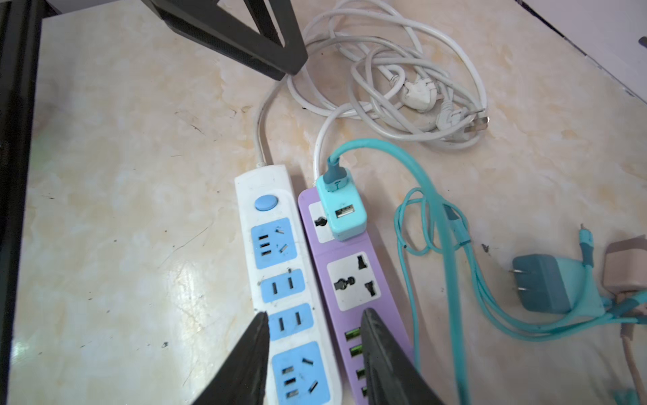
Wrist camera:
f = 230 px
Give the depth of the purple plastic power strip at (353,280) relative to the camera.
Roughly 17.6 cm
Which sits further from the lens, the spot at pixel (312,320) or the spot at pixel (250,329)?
The spot at pixel (312,320)
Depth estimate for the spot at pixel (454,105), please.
Roughly 27.7 cm
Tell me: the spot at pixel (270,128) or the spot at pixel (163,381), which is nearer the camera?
The spot at pixel (163,381)
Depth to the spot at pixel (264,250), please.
Roughly 18.7 cm
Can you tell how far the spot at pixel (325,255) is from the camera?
Roughly 18.4 cm
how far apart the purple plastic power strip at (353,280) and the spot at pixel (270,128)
Roughly 18.3 cm
